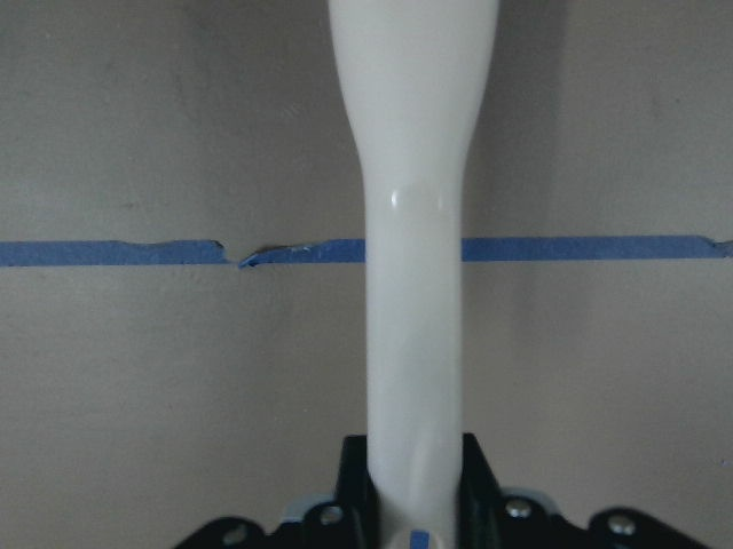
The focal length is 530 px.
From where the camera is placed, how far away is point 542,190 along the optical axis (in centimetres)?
19.7

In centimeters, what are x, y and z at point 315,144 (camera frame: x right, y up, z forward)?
(-1.8, 4.6, 18.6)

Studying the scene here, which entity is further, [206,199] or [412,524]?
[206,199]

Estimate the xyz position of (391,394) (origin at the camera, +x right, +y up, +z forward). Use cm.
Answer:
(0.6, -2.9, 13.1)

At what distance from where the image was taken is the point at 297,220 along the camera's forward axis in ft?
0.647

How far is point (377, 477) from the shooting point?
13.2 centimetres

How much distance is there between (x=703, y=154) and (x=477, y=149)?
0.276 ft

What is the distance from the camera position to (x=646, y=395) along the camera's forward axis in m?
0.241

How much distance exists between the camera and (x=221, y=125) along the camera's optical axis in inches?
7.14

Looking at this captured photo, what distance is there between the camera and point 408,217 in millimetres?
128

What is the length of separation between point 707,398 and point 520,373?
0.300 feet

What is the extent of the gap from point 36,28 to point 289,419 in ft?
0.568

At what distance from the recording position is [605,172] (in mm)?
195

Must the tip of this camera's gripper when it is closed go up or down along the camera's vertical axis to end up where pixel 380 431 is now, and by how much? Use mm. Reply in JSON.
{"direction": "up", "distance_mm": 19}

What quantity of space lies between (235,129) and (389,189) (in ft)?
0.259

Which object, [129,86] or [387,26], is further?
[129,86]

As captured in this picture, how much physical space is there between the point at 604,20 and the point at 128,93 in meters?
0.158

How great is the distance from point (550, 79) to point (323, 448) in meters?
0.180

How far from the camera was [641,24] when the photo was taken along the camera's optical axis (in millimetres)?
174

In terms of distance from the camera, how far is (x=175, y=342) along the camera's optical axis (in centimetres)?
21.7

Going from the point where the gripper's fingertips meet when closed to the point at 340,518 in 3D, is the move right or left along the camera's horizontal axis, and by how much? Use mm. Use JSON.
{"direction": "left", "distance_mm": 18}

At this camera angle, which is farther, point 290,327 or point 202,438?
point 202,438

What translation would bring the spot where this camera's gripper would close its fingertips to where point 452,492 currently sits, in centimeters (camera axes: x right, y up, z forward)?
(0.9, 0.4, -2.7)

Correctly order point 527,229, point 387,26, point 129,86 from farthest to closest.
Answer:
1. point 527,229
2. point 129,86
3. point 387,26

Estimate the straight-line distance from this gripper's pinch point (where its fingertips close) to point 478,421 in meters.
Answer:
0.090

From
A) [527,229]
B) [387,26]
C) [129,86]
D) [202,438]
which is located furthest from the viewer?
[202,438]

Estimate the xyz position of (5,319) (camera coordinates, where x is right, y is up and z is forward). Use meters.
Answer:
(-0.143, -0.017, 0.209)
